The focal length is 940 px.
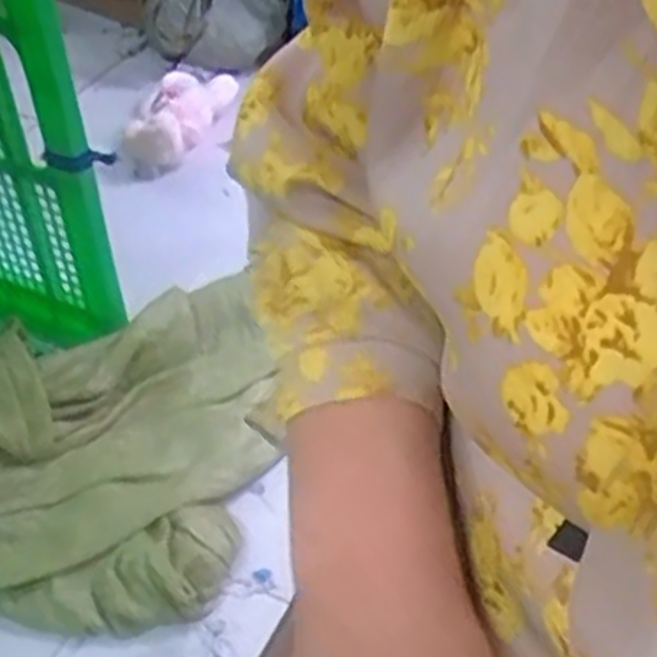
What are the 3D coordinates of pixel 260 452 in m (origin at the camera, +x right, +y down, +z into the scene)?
(-0.076, 0.139, 1.055)

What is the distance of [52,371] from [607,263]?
918mm

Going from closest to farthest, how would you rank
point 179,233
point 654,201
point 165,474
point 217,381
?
point 654,201 < point 165,474 < point 217,381 < point 179,233

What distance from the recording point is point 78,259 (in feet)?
3.597

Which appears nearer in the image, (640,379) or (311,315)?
(640,379)

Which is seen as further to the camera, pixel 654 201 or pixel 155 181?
pixel 155 181

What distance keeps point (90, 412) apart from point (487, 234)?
87.5cm

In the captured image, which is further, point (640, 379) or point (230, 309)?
point (230, 309)

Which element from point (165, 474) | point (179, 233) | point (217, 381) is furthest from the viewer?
point (179, 233)

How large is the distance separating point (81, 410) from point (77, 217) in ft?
0.705

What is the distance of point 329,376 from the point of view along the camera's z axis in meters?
0.342

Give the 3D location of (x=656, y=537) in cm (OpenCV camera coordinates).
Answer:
(7.4, 4.7, 20.9)

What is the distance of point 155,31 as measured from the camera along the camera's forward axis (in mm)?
1642

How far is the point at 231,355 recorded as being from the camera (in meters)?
1.138

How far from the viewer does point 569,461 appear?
0.781 ft

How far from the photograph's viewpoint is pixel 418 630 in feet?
0.893

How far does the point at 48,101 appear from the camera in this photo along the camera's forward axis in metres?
0.980

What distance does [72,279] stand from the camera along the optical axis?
1.120 metres

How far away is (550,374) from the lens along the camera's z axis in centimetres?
23.5

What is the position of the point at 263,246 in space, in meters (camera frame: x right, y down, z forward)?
(-0.028, -0.036, 0.410)

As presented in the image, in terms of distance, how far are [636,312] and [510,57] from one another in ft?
0.242

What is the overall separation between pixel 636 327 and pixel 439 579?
0.110 meters

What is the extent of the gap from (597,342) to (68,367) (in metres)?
0.922
